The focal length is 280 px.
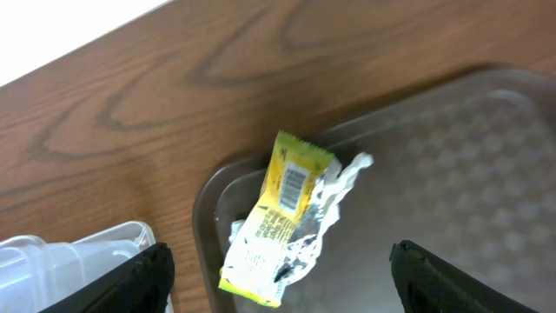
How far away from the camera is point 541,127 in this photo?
0.692 ft

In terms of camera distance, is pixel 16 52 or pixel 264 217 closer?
pixel 264 217

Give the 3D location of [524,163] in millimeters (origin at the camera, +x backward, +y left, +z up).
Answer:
(-209, -183, -5)

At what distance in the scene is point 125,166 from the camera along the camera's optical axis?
0.922 ft

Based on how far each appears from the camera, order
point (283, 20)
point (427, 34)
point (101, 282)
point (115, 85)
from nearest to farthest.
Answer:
1. point (101, 282)
2. point (427, 34)
3. point (283, 20)
4. point (115, 85)

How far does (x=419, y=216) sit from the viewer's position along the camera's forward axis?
21.7 cm

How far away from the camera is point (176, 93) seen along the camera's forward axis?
0.935 ft

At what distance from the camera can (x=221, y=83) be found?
0.277 meters

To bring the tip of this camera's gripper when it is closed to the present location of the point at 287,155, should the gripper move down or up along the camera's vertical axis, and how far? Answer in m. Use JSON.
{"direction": "up", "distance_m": 0.035}

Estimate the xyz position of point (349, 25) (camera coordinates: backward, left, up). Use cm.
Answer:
(-26.0, -6.4, 12.2)

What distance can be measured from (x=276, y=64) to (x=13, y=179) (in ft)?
1.029

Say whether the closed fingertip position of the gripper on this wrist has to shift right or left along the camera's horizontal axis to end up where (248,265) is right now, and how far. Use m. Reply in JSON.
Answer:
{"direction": "left", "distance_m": 0.021}

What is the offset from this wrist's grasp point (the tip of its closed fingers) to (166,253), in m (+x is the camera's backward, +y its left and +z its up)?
(0.003, 0.036, 0.002)

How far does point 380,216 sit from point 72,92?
346mm

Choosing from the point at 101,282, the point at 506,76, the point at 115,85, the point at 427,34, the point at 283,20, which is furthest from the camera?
the point at 115,85

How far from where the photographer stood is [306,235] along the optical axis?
0.631ft

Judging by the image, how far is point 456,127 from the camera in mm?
224

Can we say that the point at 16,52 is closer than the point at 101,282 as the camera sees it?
No

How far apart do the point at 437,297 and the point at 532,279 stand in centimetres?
19.0

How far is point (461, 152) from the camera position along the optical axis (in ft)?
0.720

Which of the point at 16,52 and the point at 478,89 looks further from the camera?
the point at 16,52

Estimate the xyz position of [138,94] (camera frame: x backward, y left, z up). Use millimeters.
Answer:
(-295, 149, 66)

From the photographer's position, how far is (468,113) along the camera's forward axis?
0.734 ft

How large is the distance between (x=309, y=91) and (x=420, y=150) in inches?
4.18

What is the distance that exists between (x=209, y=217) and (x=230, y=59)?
15.4cm

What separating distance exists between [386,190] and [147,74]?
26.3cm

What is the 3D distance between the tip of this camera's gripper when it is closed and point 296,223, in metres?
0.098
